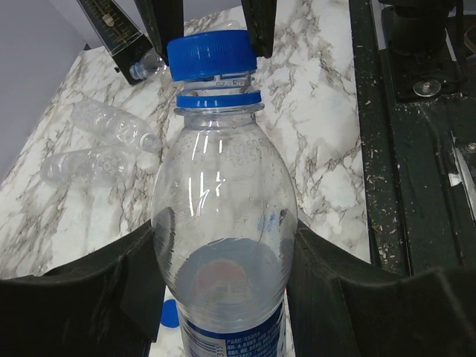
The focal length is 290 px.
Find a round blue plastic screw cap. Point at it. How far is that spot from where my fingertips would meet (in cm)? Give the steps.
Where the fingertips would meet: pixel (227, 218), depth: about 14.9 cm
Round blue plastic screw cap: pixel (169, 319), depth: about 32.5 cm
Forward = object depth - fingertip depth = 32.5 - 14.9 = 17.6 cm
Right of the fingertips: about -7.3 cm
Down from the fingertips: about 13.5 cm
Straight-line distance = sqrt(forward^2 + right^2 + down^2) = sqrt(17.6^2 + (-7.3)^2 + 13.5^2) = 23.4 cm
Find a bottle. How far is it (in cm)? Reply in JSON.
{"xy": [114, 126], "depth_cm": 47.3}
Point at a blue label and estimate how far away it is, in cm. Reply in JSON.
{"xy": [260, 341], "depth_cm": 11.0}
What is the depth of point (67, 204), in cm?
50.2
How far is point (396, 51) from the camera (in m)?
0.409
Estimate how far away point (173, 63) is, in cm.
9.2
